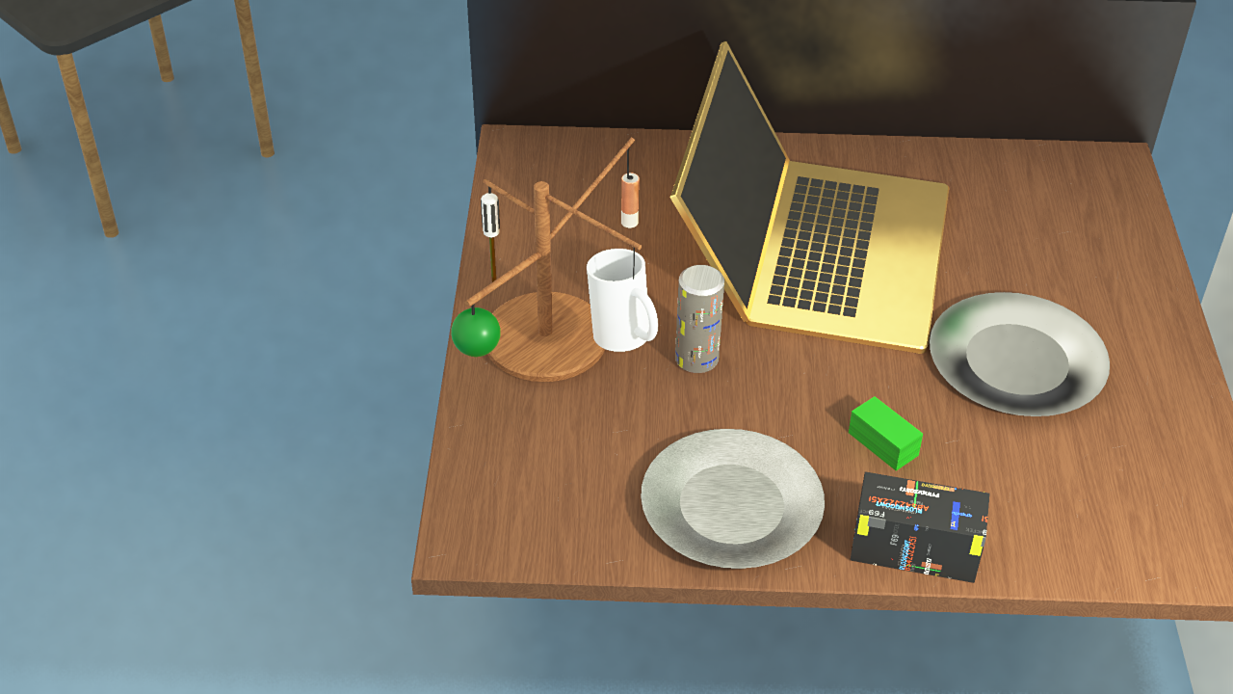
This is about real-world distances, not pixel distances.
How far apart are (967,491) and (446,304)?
1579mm

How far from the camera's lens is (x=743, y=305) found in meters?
2.021

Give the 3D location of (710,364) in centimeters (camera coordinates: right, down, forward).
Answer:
(11.3, 2.1, 196.7)

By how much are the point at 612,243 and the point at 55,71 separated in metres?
2.041

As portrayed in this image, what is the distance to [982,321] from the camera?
2.035 m

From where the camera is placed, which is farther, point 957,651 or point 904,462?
point 957,651

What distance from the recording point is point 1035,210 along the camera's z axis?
86.81 inches

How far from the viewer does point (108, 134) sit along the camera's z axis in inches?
138.42

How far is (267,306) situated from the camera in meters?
3.128

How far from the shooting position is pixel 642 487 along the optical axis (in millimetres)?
1822

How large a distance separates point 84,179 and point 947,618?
77.79 inches

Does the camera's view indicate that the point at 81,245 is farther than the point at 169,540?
Yes

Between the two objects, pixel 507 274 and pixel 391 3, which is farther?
pixel 391 3

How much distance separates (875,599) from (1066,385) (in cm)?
40.4

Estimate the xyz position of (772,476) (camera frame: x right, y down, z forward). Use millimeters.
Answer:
(176, 146, 1850)

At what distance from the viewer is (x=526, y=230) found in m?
2.164

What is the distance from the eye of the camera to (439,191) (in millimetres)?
3387
